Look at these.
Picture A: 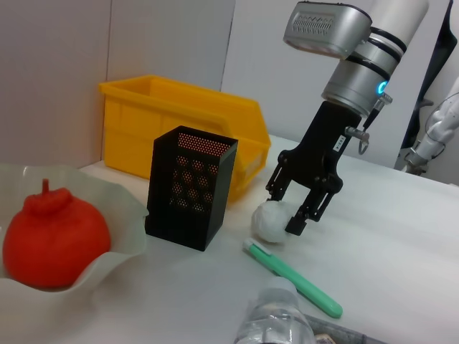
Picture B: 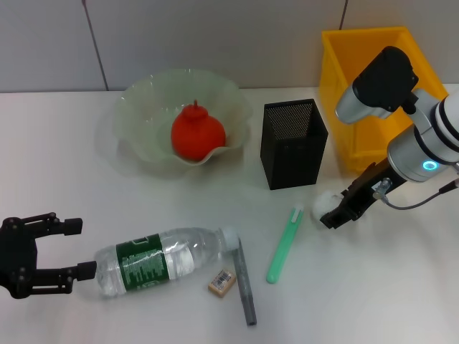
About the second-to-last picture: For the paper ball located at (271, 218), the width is 1.7 inches.
